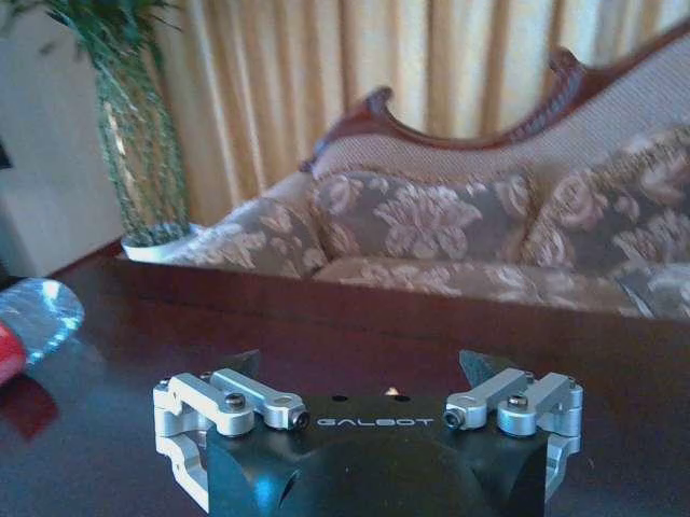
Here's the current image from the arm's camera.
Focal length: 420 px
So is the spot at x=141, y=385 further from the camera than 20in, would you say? no
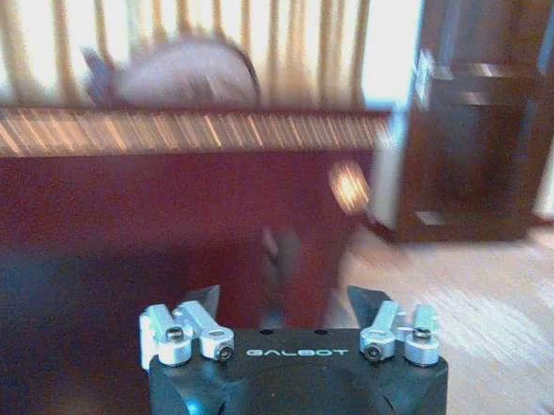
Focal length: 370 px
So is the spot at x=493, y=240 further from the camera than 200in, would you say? no
